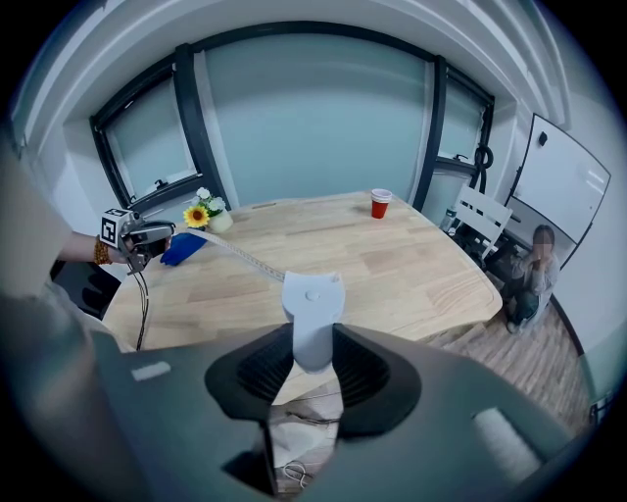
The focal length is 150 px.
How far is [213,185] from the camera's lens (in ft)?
2.68

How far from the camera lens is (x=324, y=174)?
100.9 centimetres

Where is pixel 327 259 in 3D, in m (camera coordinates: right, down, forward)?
(0.042, 0.022, 0.408)

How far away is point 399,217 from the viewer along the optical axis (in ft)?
1.81

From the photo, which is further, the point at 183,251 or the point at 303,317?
the point at 183,251

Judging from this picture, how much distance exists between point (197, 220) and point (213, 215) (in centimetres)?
6.4

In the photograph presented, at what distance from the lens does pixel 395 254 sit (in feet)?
1.32

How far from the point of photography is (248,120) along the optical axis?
2.232 ft

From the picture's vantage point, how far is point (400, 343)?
0.232ft

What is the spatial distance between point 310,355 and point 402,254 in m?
0.41

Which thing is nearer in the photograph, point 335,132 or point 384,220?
point 384,220

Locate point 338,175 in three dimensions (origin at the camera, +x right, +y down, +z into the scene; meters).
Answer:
(0.195, -0.571, 1.034)

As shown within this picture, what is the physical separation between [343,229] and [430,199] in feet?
4.91

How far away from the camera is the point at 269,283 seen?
35.9cm

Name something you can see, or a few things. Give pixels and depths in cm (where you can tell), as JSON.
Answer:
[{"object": "thin tape", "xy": [258, 263]}, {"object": "case", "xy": [311, 303], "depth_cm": 11.9}]

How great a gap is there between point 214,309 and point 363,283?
0.37m

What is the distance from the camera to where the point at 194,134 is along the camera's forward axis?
1.904 ft

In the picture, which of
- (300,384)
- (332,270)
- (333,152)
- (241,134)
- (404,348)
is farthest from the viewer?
(333,152)
